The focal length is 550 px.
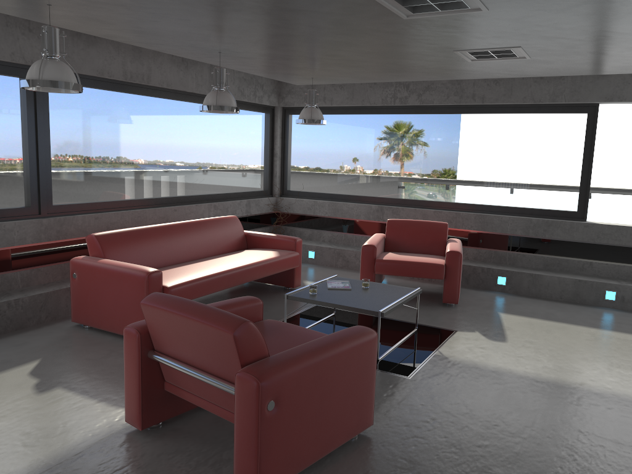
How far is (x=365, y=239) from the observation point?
27.9ft

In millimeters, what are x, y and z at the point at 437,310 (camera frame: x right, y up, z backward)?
(1388, -833, -6234)

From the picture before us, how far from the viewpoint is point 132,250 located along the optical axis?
547 cm

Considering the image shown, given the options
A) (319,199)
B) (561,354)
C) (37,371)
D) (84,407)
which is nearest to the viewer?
(84,407)

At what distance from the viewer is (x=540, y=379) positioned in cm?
434

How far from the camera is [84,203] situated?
604cm

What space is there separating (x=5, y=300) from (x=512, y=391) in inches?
174

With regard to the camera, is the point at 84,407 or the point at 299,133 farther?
the point at 299,133

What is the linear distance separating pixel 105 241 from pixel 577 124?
5872 mm

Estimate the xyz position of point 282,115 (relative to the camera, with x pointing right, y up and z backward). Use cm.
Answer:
(-55, 203, -910)

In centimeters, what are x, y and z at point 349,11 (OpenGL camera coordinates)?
(22, 148, -359)

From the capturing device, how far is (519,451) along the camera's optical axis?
326 centimetres

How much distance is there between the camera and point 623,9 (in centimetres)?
332

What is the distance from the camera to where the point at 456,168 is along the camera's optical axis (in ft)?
25.9

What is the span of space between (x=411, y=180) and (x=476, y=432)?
521 centimetres

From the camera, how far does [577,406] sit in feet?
12.8

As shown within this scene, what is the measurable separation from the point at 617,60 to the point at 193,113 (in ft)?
16.6

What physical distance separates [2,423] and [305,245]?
5.61 meters

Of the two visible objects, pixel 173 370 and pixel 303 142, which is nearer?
pixel 173 370

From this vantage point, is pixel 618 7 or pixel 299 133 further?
pixel 299 133

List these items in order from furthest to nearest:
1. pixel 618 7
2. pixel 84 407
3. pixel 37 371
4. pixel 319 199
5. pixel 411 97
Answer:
pixel 319 199 > pixel 411 97 > pixel 37 371 > pixel 84 407 > pixel 618 7

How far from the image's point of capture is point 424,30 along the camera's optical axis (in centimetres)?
405

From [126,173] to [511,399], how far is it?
16.1 ft
